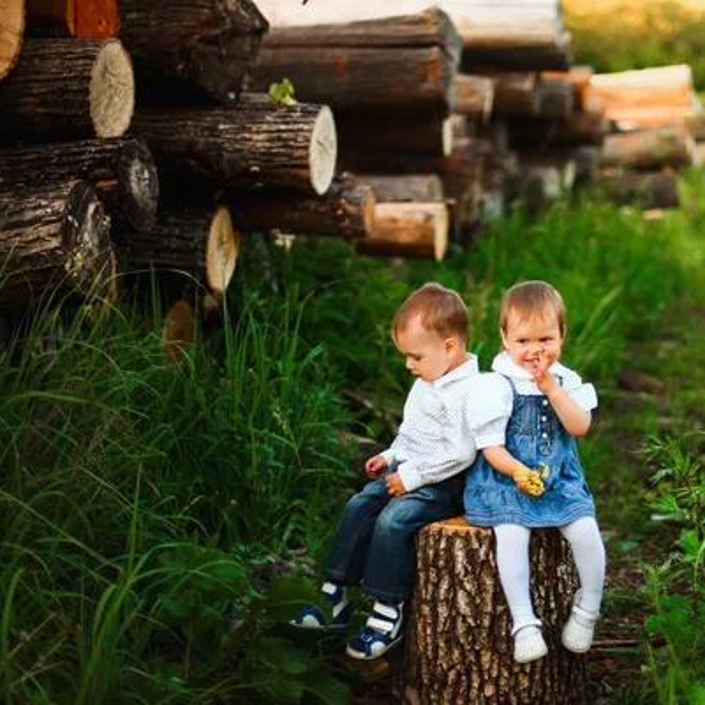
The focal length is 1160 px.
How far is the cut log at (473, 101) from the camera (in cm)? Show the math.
Opposite edges: (474, 75), (474, 120)
Physical size ~ 33.2 cm
Size in pixels = 120 - 75 = 45 px
Depth = focal length * physical size / size in pixels = 1160 * 33.2 / 45 = 855.8 cm
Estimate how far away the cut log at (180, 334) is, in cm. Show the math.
Opposite edges: (182, 299), (173, 369)
Physical size ~ 28.9 cm
Size in pixels = sqrt((182 - 173)**2 + (369 - 299)**2) = 71 px
Depth = focal length * physical size / size in pixels = 1160 * 28.9 / 71 = 472.2 cm
